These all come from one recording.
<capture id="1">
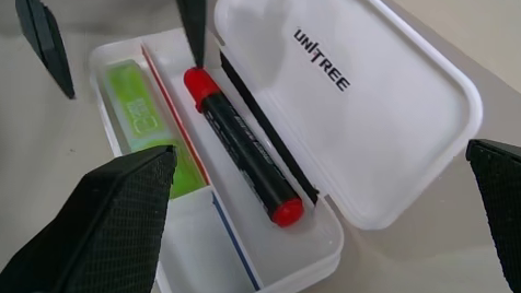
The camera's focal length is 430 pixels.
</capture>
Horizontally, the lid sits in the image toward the right.
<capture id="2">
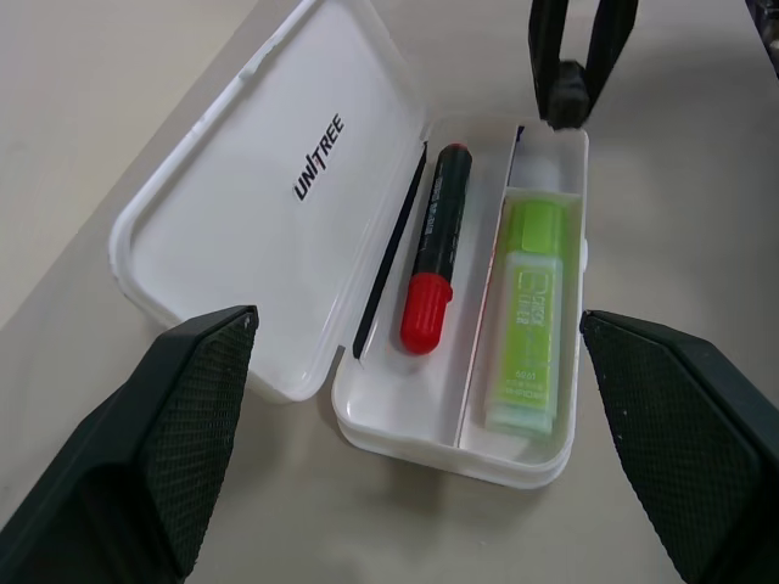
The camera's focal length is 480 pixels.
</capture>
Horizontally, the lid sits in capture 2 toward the left.
